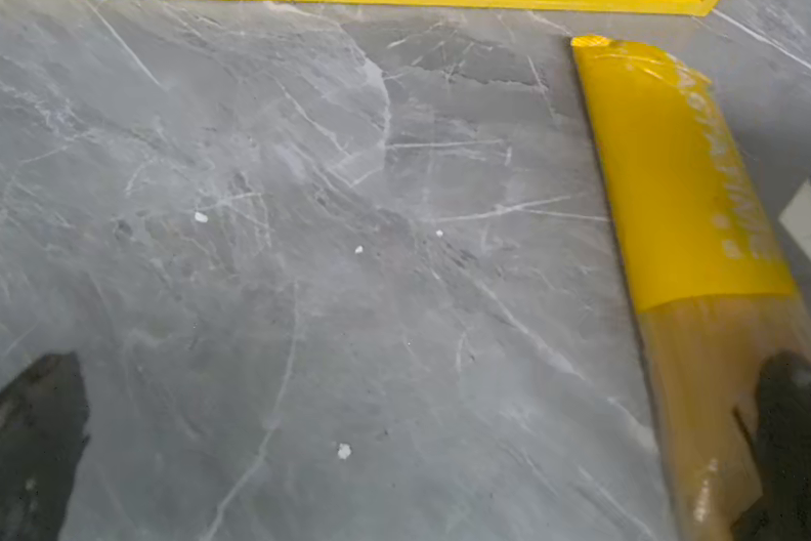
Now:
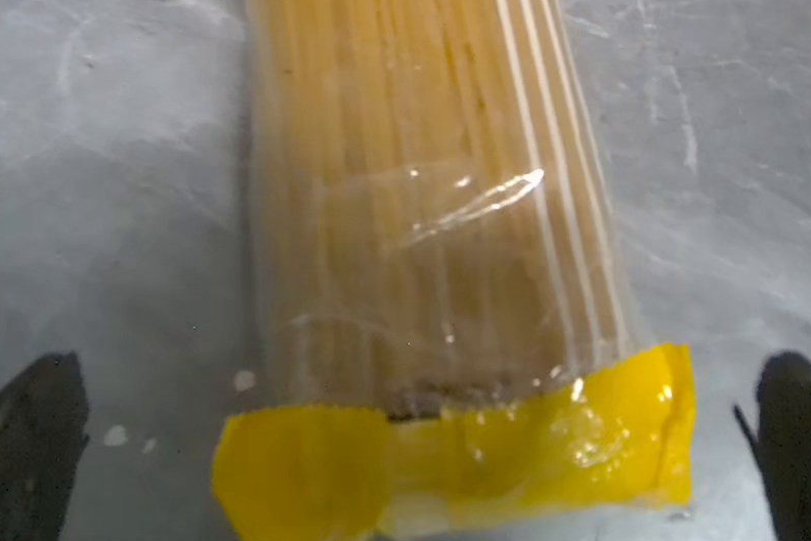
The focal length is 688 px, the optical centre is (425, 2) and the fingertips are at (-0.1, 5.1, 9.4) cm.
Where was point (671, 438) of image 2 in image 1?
out of view
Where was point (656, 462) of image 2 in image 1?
out of view
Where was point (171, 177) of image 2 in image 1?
[518, 445]
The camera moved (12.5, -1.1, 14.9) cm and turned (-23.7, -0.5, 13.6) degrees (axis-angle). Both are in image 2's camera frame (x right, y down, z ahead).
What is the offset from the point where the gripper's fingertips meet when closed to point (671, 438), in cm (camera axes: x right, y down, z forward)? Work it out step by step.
Same point in image 1: out of view, so can't triangulate
Depth ≈ 13.0 cm
Right of the camera ≈ 4.7 cm
Down from the camera ≈ 7.7 cm
From the fingertips = (right, down, depth) - fingertips = (4.7, 7.7, 13.0) - (-0.1, 5.1, 9.4) = (4.8, 2.6, 3.6) cm
If I closed now, would that point be between the fingertips? no
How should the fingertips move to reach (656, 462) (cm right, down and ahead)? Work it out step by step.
Same point in image 1: out of view, so can't triangulate
Depth ≈ 12.9 cm
Right of the camera ≈ 4.4 cm
Down from the camera ≈ 8.1 cm
From the fingertips = (right, down, depth) - fingertips = (4.4, 8.1, 12.9) - (-0.1, 5.1, 9.4) = (4.5, 3.0, 3.5) cm
If I closed now, would that point be between the fingertips? no
